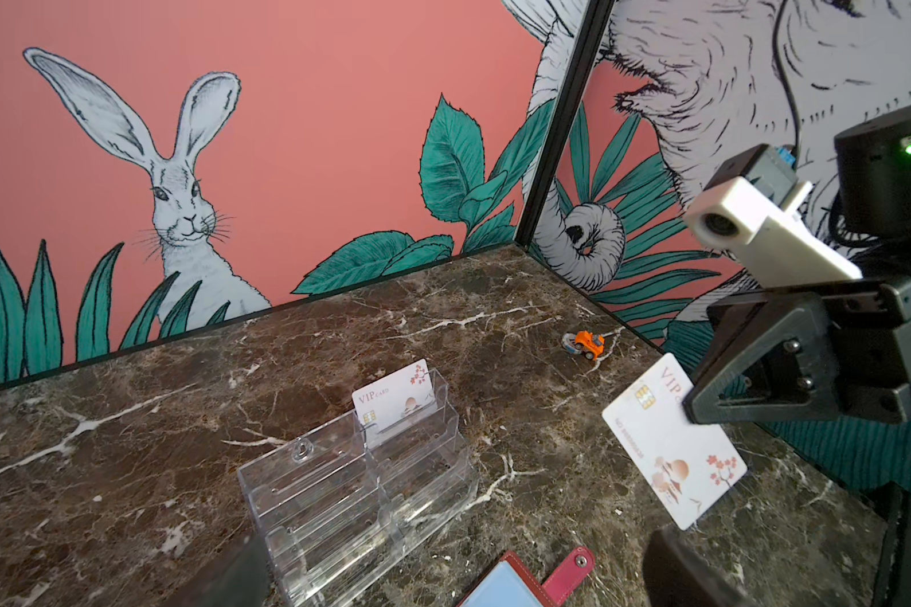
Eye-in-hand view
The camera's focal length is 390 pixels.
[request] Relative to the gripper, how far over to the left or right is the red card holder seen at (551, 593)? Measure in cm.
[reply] right by 9.4 centimeters
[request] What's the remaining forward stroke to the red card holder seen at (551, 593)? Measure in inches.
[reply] roughly 6.3 inches
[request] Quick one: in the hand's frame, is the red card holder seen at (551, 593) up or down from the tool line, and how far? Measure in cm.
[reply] down by 28.4 centimeters
